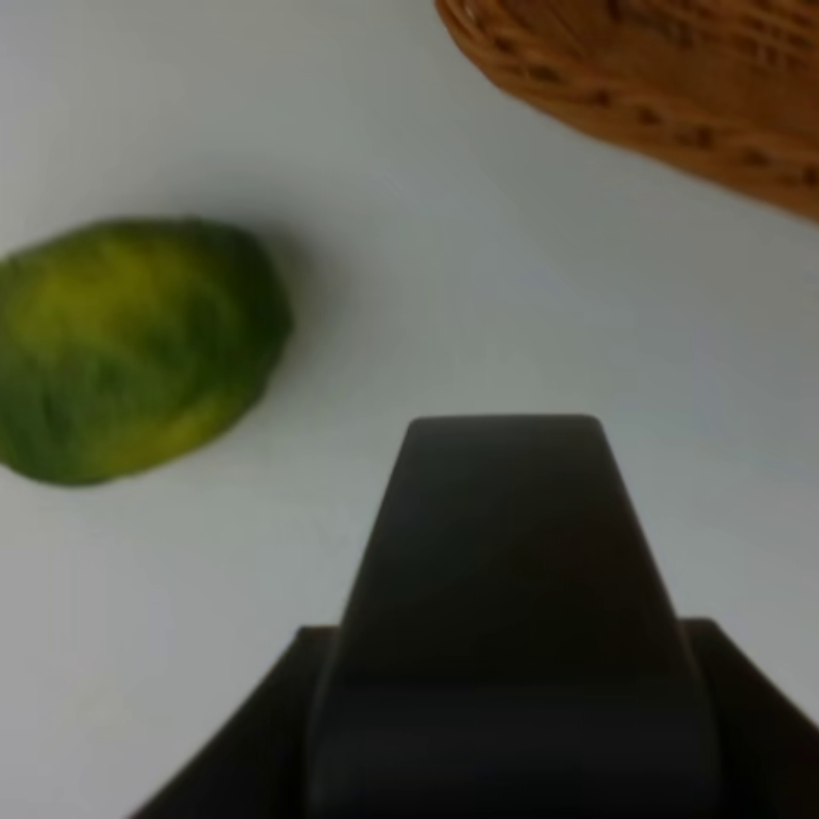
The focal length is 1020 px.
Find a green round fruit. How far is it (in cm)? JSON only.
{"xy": [120, 350], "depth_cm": 23.8}
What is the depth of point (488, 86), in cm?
28.4
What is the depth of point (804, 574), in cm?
30.7
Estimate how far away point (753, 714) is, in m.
0.093
